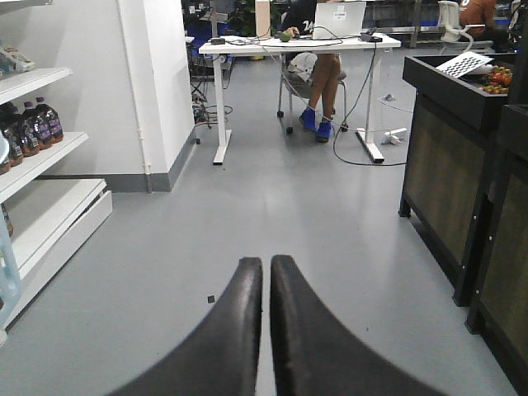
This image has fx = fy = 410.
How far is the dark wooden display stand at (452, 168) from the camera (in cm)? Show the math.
Actual size ≈ 75.5 cm
Opposite edges: (449, 278), (455, 78)
Size in pixels = √((455 - 449)² + (278 - 78)²) = 200 px
Depth = focal length × actual size / size in pixels = 410 × 75.5 / 200 = 154.8 cm
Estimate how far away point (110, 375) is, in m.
1.25
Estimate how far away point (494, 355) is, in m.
1.25
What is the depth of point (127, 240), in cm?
191.2
